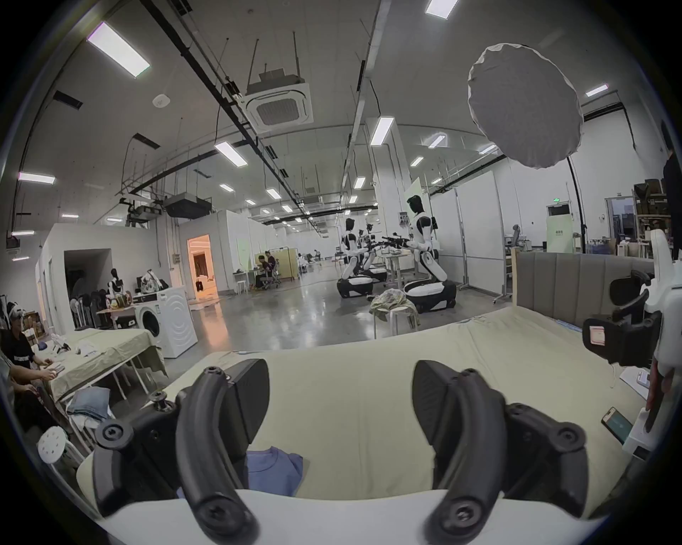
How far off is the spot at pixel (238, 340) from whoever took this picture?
245 centimetres

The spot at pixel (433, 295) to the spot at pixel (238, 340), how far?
267 centimetres

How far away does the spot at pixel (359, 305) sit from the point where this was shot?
350 centimetres

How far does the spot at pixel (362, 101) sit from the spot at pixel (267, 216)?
605 centimetres

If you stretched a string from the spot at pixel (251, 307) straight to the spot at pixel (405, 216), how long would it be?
495 centimetres

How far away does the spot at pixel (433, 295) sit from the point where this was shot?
237 centimetres

